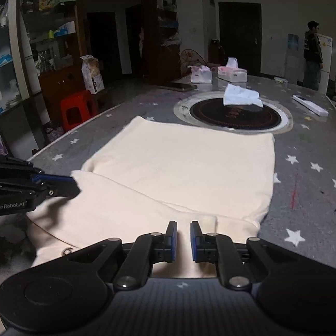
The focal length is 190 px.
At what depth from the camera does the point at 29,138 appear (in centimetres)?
159.3

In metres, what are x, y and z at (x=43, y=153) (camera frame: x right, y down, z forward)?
(-0.292, -0.037, 0.380)

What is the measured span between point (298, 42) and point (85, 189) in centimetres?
490.8

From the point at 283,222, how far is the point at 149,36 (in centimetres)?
399.4

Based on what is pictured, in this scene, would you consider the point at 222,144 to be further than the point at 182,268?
Yes

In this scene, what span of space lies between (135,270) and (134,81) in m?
4.622

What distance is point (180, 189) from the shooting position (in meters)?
0.232

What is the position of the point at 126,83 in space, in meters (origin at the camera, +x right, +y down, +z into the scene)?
(-0.989, -1.978, 4.120)

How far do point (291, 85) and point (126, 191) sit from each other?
91.3 cm

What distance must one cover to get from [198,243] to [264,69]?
193.87 inches

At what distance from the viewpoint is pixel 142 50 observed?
11.293 ft

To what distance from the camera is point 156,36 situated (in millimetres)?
3073

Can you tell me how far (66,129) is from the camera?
179.9 cm

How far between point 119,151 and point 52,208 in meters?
0.151

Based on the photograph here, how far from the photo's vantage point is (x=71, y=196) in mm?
216

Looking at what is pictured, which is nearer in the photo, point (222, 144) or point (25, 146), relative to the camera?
point (222, 144)

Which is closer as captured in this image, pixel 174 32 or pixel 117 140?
pixel 117 140

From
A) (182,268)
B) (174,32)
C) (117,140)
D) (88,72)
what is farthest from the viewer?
(174,32)

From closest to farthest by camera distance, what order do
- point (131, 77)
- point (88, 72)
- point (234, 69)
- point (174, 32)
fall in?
point (234, 69)
point (88, 72)
point (174, 32)
point (131, 77)

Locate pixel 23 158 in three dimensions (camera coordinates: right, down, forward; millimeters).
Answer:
(-1492, -123, 1570)

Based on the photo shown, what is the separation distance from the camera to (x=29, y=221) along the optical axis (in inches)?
7.95

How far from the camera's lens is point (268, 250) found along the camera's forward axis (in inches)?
2.78

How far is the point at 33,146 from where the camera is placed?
1.656m
